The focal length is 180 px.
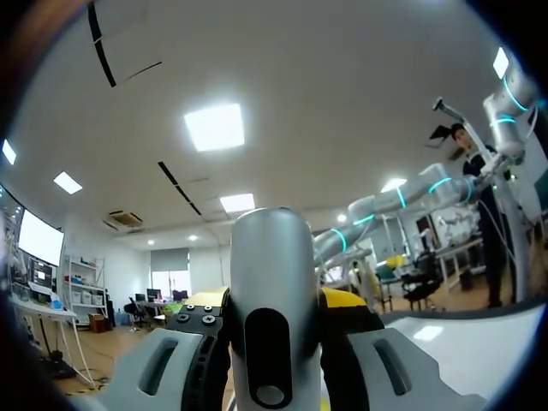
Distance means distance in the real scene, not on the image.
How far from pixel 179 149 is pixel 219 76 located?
1.048 metres

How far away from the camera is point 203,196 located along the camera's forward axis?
2.974 m

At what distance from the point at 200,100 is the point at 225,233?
3522mm

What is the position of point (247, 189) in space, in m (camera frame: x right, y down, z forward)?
(-0.537, -0.383, 3.072)

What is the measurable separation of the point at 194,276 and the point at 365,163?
4944mm

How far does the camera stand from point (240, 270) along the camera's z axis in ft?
0.293

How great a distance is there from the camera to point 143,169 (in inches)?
77.82

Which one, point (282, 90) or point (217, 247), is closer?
point (282, 90)

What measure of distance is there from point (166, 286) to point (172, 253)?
105.3 cm

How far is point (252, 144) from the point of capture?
2151mm

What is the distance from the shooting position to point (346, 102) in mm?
1713

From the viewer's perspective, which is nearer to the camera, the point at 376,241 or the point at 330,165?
the point at 330,165

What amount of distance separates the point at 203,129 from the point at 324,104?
1351 mm

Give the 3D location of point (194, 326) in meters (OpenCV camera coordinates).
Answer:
(-0.036, 0.050, 0.061)

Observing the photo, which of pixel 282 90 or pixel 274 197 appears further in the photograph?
pixel 274 197

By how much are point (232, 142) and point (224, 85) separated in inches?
28.80

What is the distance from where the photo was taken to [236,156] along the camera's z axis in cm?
229.1

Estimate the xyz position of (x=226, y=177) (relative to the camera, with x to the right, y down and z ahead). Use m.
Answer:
(-0.789, -0.522, 2.652)

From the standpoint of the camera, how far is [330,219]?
5.084 meters

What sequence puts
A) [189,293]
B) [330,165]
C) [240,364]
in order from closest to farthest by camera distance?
[240,364]
[330,165]
[189,293]

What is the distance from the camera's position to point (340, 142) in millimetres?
2359

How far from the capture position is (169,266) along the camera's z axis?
450.5cm

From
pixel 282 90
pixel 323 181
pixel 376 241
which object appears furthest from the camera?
pixel 376 241
